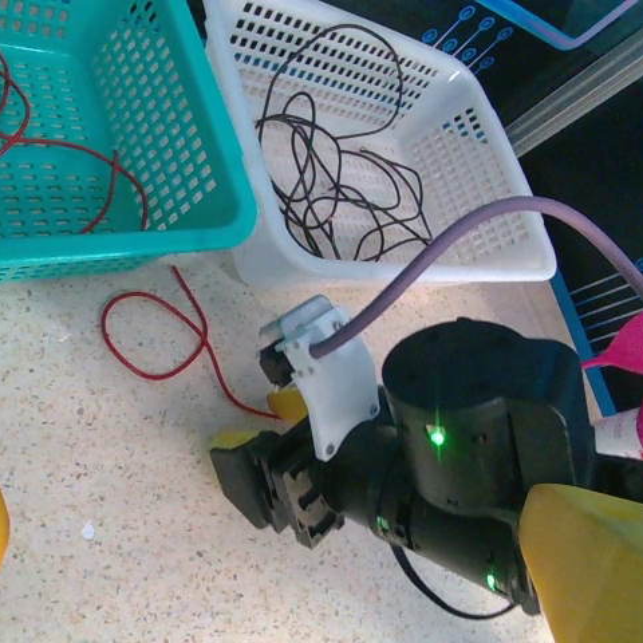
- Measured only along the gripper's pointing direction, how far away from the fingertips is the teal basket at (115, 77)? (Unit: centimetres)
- about 36.3 centimetres
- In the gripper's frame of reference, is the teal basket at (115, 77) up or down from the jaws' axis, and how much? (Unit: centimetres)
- up 5.9 centimetres
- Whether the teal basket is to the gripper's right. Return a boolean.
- false
